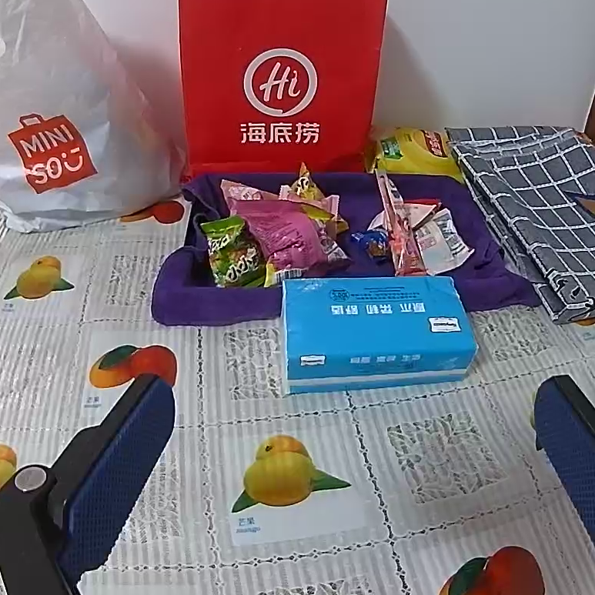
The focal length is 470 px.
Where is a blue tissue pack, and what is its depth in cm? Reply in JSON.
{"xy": [352, 333], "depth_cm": 36.4}
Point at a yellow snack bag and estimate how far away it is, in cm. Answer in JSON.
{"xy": [411, 149], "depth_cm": 64.3}
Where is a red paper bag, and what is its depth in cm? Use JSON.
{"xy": [279, 55], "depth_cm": 49.0}
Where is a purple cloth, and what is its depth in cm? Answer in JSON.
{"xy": [185, 295], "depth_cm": 40.9}
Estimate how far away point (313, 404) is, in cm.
37.4
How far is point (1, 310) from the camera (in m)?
0.40
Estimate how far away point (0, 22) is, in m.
0.30
